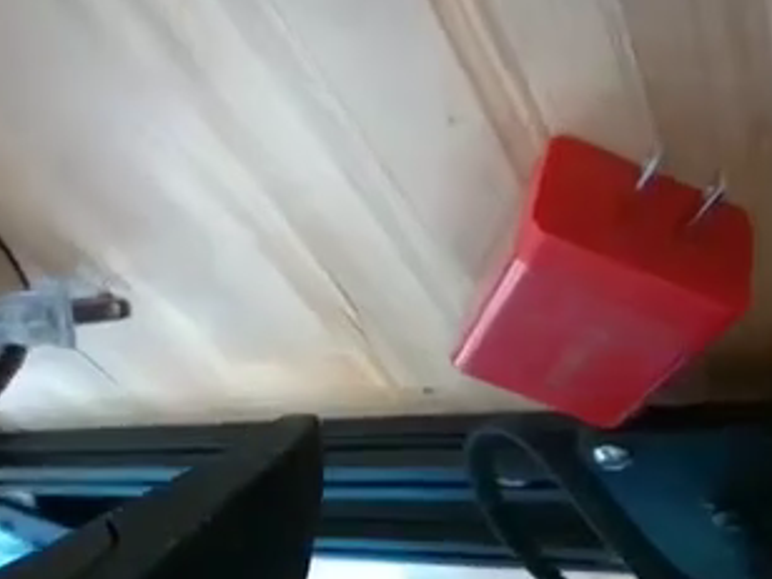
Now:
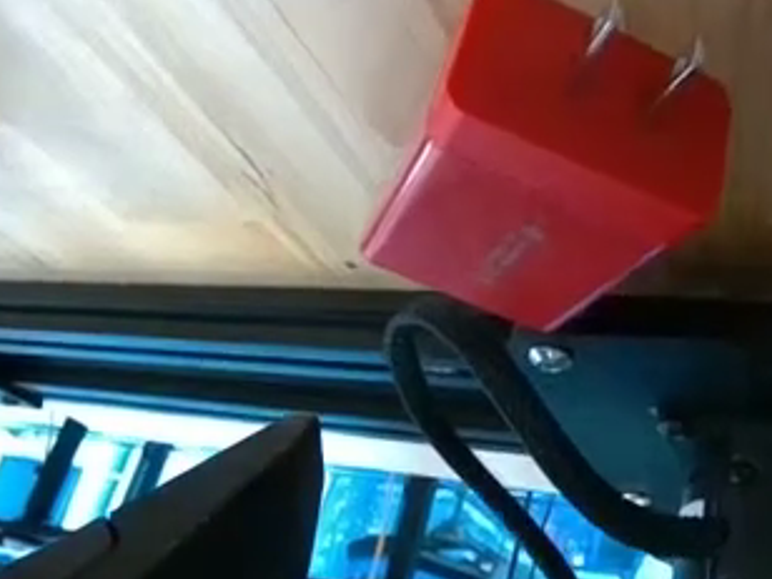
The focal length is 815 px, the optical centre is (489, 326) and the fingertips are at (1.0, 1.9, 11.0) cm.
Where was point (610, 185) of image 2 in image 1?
[661, 286]
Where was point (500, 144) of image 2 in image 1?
[573, 257]
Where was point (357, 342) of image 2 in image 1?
[432, 461]
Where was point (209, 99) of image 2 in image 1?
[322, 249]
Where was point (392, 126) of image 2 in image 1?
[471, 263]
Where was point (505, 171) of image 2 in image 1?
[576, 280]
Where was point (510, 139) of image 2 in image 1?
[581, 252]
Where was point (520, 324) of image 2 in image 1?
[587, 423]
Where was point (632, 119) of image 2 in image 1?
[675, 235]
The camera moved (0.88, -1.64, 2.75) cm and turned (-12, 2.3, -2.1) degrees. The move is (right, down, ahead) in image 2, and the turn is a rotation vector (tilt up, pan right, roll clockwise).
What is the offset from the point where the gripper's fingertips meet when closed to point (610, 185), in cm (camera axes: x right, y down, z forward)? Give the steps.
Same point in image 1: (661, 286)
Lens distortion: small
Corrected for the turn = (661, 286) rotated by (12, -2.3, 2.1) degrees = (637, 118)
Disparity in y = 118 - 185 = -67 px
Pixels from centre = 118 - 326 = -208 px
Depth = (focal length * move down - pixels from centre * move ahead) / disparity = (815 * (-1.64) - (-208) * 2.75) / (-67) = (-1336.6 - (-572)) / (-67) = -764.6 / (-67) = 11.4 cm
Right of the camera = (x - centre x) * depth / focal length = (610 - 489) * 11.4 / 815 = 1.7 cm
Down from the camera = (y - centre y) * depth / focal length = (185 - 326) * 11.4 / 815 = -2.0 cm
From the fingertips = (right, down, depth) - fingertips = (1.7, -2.0, 11.4) - (1.0, 1.9, 11.0) = (0.7, -3.9, 0.4) cm
Between the fingers? no
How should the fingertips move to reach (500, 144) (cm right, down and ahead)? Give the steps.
Same point in image 1: (573, 257)
Lens distortion: small
Corrected for the turn = (573, 257) rotated by (12, -2.3, 2.1) degrees = (548, 83)
Disparity in y = 83 - 144 = -61 px
Pixels from centre = 83 - 326 = -243 px
Depth = (focal length * move down - pixels from centre * move ahead) / disparity = (815 * (-1.64) - (-243) * 2.75) / (-61) = (-1336.6 - (-668.25)) / (-61) = -668.35 / (-61) = 11.0 cm
Right of the camera = (x - centre x) * depth / focal length = (500 - 489) * 11.0 / 815 = 0.1 cm
Down from the camera = (y - centre y) * depth / focal length = (144 - 326) * 11.0 / 815 = -2.5 cm
From the fingertips = (right, down, depth) - fingertips = (0.1, -2.5, 11.0) - (1.0, 1.9, 11.0) = (-0.9, -4.4, 0.0) cm
Between the fingers? no
